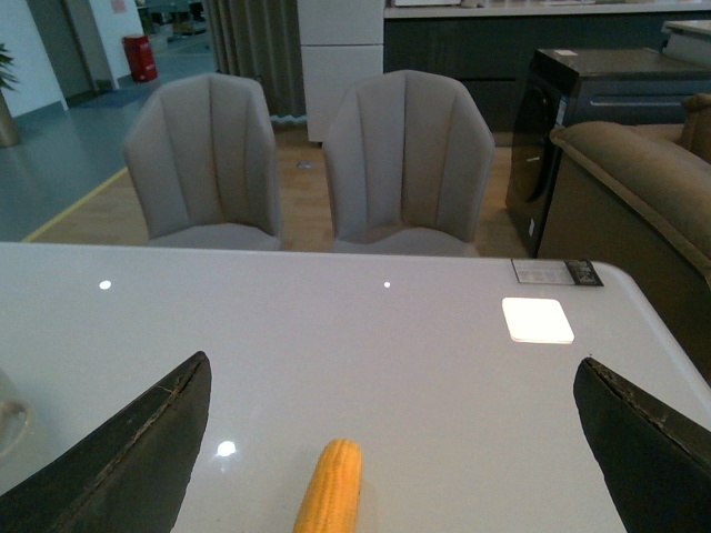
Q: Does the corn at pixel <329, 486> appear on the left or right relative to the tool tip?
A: left
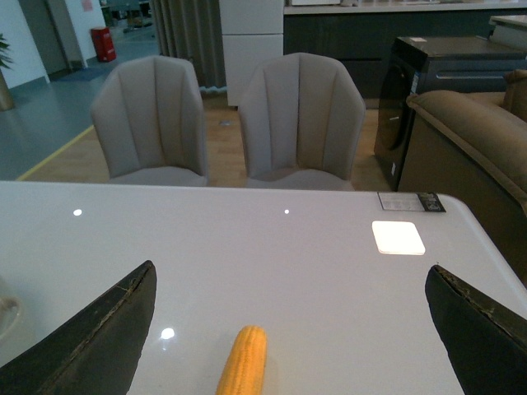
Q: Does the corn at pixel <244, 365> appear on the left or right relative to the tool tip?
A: left
